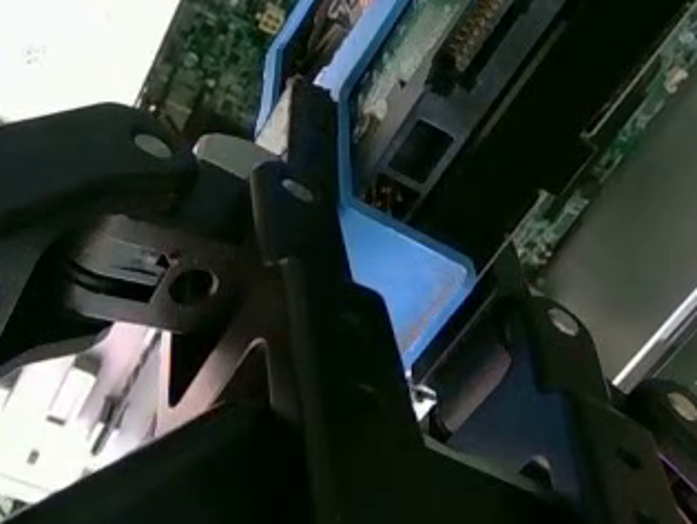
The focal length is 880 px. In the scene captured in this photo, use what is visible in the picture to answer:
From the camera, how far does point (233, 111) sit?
18.59 inches

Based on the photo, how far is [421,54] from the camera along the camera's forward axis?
135 millimetres

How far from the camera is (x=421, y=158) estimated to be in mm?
136

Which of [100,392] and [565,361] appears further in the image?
[100,392]

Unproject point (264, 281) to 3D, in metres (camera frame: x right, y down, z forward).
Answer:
(-0.009, 0.002, 0.097)

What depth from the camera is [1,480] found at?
647 millimetres

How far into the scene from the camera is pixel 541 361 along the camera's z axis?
0.117m

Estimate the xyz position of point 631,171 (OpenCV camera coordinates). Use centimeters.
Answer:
(15.4, -5.0, 48.1)

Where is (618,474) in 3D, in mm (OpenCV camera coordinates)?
(28, 22, 93)

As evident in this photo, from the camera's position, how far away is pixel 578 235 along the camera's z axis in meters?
0.506

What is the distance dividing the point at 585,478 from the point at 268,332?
36 mm

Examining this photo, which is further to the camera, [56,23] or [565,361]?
[56,23]

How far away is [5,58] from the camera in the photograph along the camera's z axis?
1.011ft

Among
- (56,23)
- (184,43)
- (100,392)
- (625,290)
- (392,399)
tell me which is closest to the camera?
(392,399)

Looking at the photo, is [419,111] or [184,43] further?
[184,43]

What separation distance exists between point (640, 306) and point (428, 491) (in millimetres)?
343

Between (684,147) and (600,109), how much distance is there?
0.335m

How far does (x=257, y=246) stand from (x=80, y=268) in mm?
21

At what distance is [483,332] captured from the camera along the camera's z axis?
0.133 m

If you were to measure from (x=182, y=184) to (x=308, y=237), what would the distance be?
0.056 ft

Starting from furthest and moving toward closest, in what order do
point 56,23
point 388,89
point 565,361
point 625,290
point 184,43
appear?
point 184,43 > point 625,290 > point 56,23 > point 388,89 > point 565,361

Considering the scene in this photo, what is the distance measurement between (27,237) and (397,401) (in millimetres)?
41

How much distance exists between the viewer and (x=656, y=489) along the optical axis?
3.70 inches
